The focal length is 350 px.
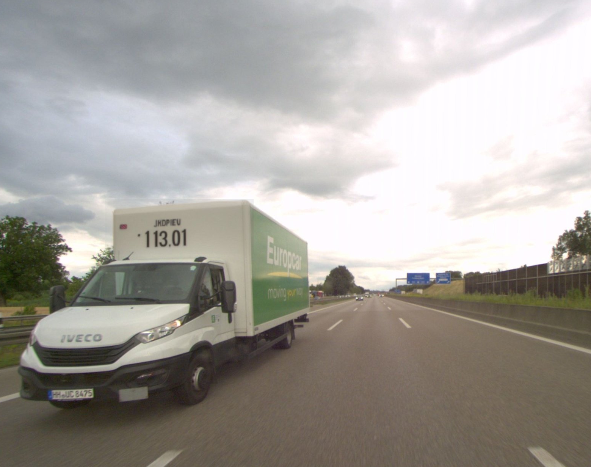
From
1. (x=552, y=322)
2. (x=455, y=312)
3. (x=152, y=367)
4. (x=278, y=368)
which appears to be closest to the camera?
(x=152, y=367)

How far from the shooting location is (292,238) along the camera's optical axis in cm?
1041

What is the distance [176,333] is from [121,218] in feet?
11.0

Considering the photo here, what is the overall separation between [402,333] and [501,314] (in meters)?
5.32

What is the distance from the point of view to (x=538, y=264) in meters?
58.8

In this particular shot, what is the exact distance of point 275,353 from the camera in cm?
996

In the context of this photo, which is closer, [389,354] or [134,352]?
[134,352]

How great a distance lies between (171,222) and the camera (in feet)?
24.0

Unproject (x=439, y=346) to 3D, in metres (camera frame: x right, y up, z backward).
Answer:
(4.22, -3.31, -9.30)

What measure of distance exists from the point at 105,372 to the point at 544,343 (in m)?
10.5

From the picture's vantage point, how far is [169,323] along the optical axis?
5.04m

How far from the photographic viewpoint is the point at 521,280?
215 ft

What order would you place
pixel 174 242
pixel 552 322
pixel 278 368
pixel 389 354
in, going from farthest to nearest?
pixel 552 322 → pixel 389 354 → pixel 278 368 → pixel 174 242

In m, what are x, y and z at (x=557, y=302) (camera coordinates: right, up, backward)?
(11.12, -2.75, -12.55)

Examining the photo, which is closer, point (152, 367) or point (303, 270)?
point (152, 367)

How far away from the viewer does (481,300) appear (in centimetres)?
2066

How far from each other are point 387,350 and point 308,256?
4765mm

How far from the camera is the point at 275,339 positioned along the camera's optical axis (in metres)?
9.67

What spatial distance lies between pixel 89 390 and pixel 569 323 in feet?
36.7

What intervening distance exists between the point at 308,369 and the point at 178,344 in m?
3.45

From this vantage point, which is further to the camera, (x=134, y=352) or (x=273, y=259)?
(x=273, y=259)

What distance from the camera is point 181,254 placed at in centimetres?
717

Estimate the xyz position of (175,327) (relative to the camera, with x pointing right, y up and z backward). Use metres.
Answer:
(-1.60, -1.31, -5.05)
